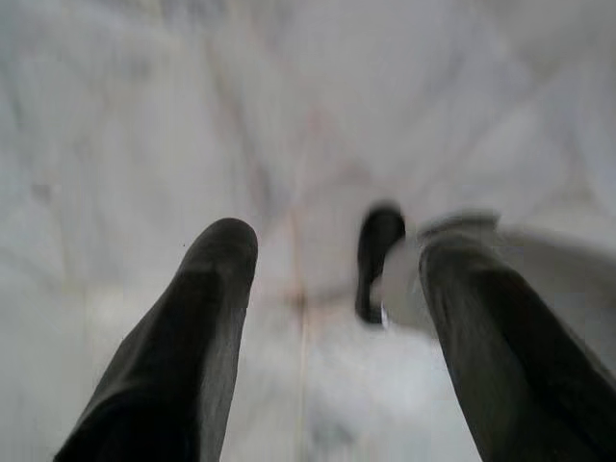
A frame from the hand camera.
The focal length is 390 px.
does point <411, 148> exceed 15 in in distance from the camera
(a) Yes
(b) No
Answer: a
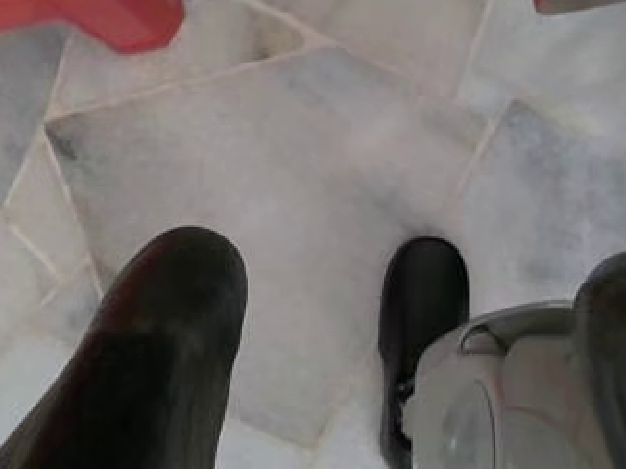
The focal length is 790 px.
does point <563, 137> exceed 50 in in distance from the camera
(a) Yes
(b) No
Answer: b
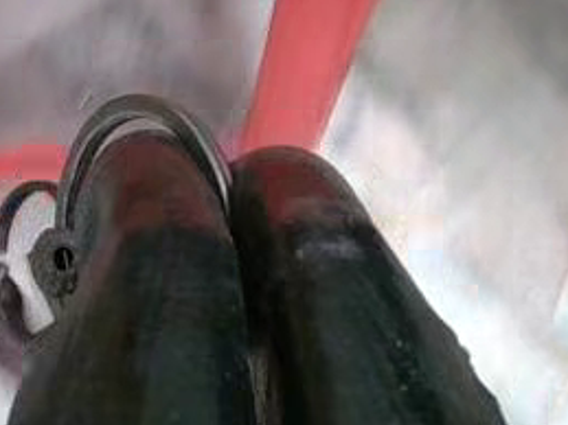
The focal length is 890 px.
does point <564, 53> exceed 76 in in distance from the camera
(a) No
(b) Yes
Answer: a
